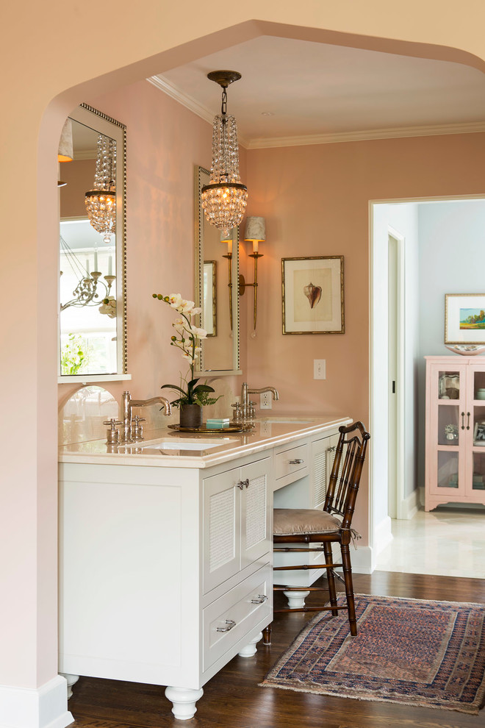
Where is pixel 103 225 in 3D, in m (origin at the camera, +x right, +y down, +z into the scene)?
(-0.56, -0.56, 3.16)

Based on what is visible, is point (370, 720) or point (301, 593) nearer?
point (370, 720)

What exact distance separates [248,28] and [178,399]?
1.81 metres

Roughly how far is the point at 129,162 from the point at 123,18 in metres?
0.96

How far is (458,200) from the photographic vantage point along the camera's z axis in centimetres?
449

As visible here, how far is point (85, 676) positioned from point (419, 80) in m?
3.01

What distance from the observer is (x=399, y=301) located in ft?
20.1

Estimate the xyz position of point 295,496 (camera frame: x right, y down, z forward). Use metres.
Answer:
(0.26, 0.66, 3.86)

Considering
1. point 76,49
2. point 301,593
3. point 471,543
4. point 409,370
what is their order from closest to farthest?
1. point 76,49
2. point 301,593
3. point 471,543
4. point 409,370

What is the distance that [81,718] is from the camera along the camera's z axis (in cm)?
259

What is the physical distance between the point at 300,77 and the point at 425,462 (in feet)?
12.7

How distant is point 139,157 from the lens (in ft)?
11.4

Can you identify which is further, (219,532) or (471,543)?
(471,543)

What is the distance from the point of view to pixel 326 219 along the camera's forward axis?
4723 millimetres

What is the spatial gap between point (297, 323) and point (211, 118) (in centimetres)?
131

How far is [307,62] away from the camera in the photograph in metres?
3.47

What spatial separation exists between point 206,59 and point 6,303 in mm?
1538

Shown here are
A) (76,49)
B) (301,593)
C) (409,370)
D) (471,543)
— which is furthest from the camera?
(409,370)

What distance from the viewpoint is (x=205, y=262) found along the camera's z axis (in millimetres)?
4152

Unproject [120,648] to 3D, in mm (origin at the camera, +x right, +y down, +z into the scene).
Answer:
(-407, 946, 2596)

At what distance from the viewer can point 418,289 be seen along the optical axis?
6879 millimetres

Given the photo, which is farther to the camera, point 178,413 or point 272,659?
point 178,413

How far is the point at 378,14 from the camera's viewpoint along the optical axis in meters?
2.15
